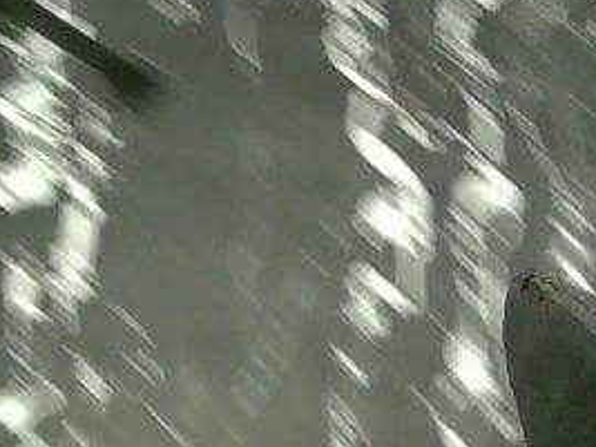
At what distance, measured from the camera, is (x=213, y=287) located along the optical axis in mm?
337

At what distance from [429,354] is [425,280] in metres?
0.028

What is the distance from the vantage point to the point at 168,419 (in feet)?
1.027

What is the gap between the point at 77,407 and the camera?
1.003 ft

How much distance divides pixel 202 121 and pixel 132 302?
0.257 feet

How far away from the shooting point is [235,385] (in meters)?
0.325

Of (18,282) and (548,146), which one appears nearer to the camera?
(18,282)

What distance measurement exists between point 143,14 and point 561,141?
18.1 centimetres

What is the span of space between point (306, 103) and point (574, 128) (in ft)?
0.392

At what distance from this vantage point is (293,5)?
1.318 feet

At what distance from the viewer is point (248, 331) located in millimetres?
334

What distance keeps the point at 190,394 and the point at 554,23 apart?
243mm

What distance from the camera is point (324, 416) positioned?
0.330 meters

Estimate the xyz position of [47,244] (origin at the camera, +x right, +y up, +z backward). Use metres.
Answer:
(-0.086, -0.007, -0.326)

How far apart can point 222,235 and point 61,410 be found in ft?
0.275

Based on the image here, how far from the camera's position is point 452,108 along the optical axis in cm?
40.3

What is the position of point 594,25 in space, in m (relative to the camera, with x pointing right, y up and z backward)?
(0.135, 0.091, -0.448)

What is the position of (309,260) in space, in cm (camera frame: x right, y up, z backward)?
(0.3, -1.3, -35.2)

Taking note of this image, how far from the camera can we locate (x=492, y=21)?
0.431 metres

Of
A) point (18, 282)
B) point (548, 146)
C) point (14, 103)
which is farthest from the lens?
point (548, 146)

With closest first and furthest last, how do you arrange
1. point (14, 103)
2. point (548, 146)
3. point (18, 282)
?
point (18, 282) → point (14, 103) → point (548, 146)
